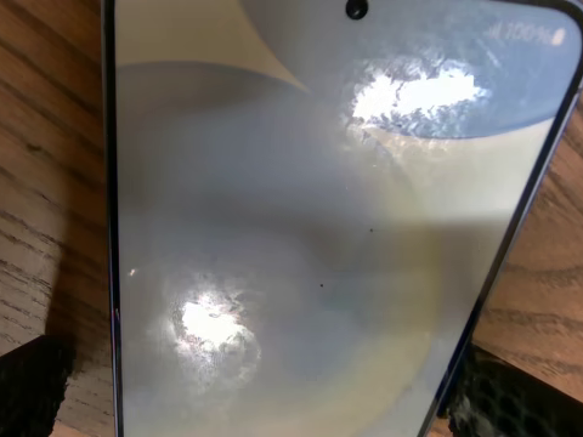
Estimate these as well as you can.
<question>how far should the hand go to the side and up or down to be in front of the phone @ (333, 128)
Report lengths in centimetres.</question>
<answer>right: 1.5 and up: 5.5</answer>
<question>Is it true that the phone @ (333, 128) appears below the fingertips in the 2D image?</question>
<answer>no</answer>
